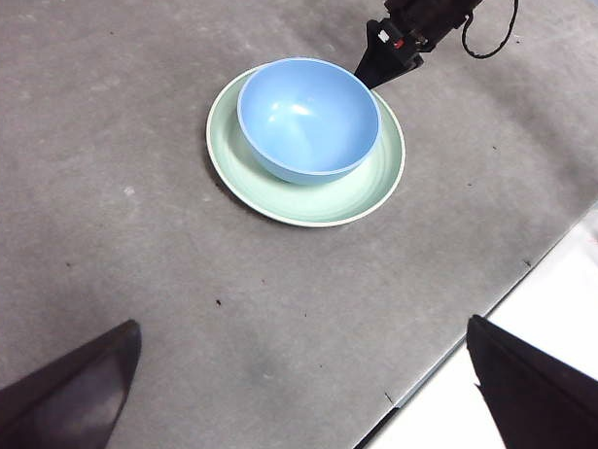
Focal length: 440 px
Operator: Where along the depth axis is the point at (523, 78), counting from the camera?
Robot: about 25.4 inches
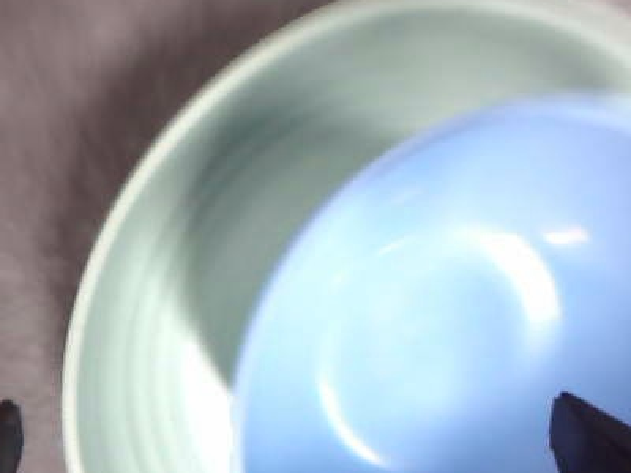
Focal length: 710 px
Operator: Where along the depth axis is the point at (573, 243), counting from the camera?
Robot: about 7.7 inches
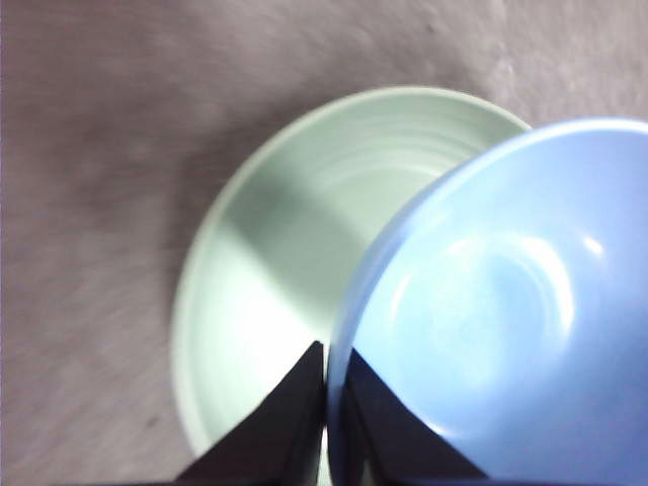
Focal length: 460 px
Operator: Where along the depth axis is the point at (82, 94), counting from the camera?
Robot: about 7.2 inches
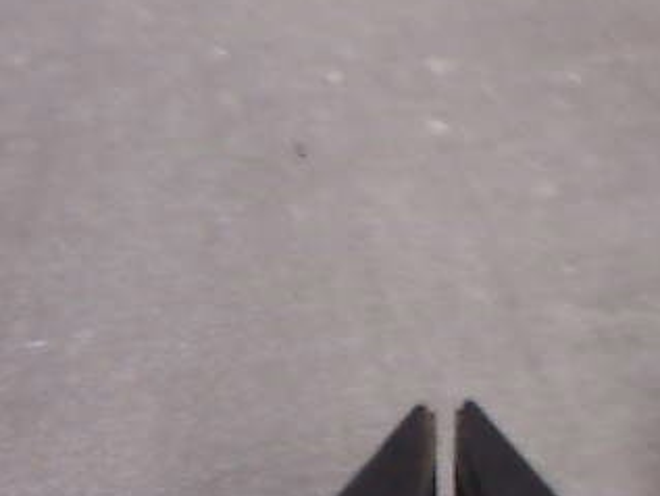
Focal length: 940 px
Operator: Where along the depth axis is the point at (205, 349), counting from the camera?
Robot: about 15.2 inches
